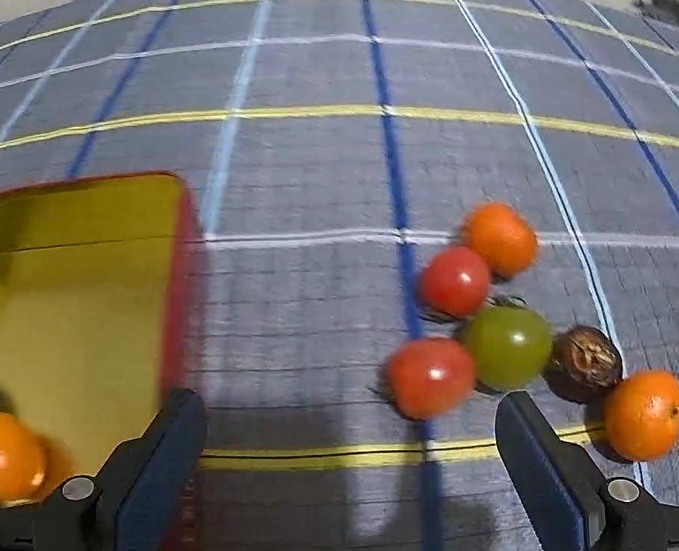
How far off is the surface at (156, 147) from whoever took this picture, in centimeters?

Somewhere near 27.1cm.

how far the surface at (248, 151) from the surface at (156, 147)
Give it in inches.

2.5in or so.

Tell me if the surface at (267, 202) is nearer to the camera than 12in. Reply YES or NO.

YES

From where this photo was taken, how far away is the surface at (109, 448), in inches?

The depth is 6.6in.

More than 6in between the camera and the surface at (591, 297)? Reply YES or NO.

YES

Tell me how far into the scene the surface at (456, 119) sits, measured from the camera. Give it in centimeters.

About 29.1cm from the camera.

